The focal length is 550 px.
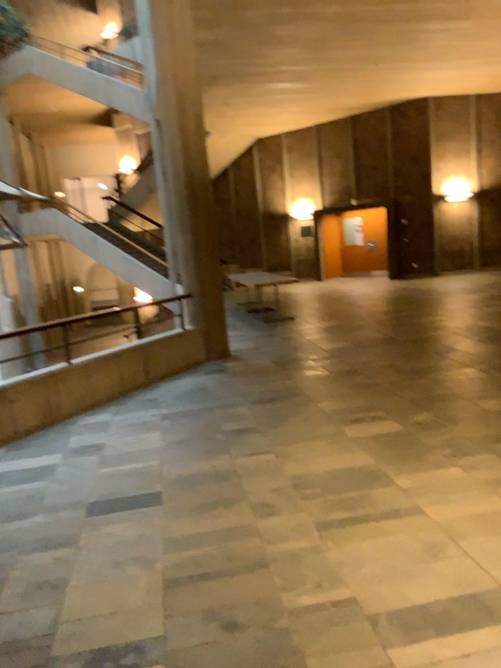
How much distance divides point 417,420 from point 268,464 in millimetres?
1295

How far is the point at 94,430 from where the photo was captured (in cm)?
482

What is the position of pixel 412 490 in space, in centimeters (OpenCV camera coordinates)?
(93, 92, 319)

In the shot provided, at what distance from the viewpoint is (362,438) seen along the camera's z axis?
13.2ft

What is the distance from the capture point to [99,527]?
10.2 ft

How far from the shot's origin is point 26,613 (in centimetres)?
243

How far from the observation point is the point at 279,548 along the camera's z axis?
2.73 m

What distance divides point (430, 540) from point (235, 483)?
1281 millimetres

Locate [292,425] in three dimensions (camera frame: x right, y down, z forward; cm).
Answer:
(33, 74, 441)

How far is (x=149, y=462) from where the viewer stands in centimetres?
399

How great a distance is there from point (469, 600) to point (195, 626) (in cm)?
112

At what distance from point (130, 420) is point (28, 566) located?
223 cm

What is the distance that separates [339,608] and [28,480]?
2.47 m

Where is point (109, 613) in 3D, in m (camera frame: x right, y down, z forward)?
(-0.61, 1.21, 2.38)

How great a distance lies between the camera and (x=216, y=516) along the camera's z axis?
3.10 m

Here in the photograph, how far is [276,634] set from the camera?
7.06 ft

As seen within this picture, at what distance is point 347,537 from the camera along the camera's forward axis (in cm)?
277
